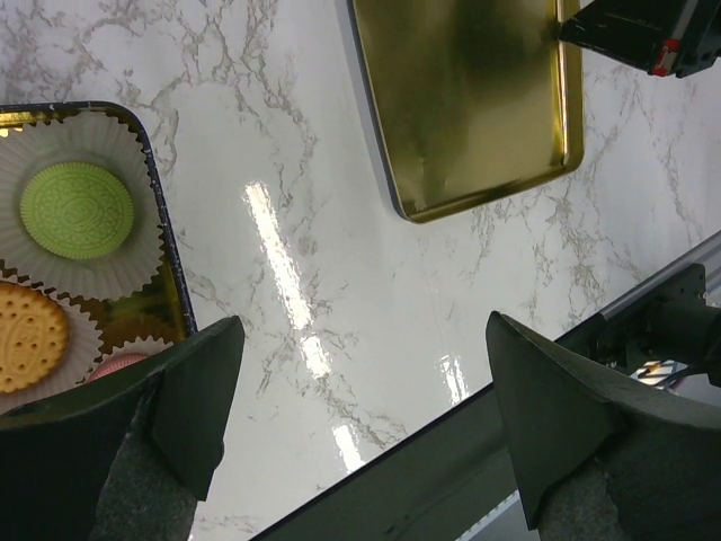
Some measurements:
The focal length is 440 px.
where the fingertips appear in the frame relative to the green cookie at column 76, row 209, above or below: below
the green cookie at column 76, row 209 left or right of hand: left
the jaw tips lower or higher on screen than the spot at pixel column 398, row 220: lower
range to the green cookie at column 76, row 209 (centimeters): 19.8
